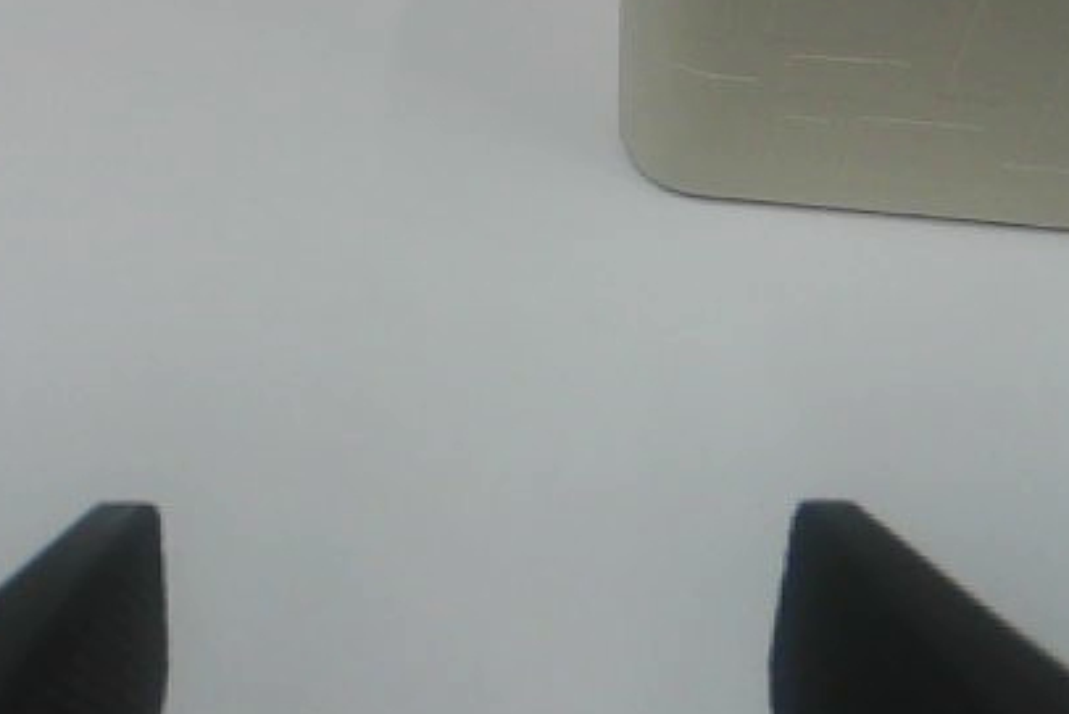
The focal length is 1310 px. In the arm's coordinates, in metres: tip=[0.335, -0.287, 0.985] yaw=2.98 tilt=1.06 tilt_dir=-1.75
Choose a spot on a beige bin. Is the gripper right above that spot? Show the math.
Beige bin: at (941, 14)
Going straight down, the gripper lands: below the picture
Error right in the picture: about 0.149 m
Error up in the picture: about 0.252 m
Picture right, in the arm's axes = (cos(yaw), sin(yaw)) = (cos(2.98), sin(2.98)) = (-0.987, 0.161)
Picture up, in the arm's axes = (-sin(yaw), cos(yaw)) = (-0.161, -0.987)
Move = error right * picture right + error up * picture up = 0.149 * (-0.987, 0.161) + 0.252 * (-0.161, -0.987) = (-0.188, -0.225) m
New position = tip + move = (0.335, -0.287) + (-0.188, -0.225) = (0.147, -0.512) m
Distance to move = sqrt((-0.188)^2 + (-0.225)^2) = 0.293 m
Lined up (within 0.02 m)? 0.293 >= 0.02, so no
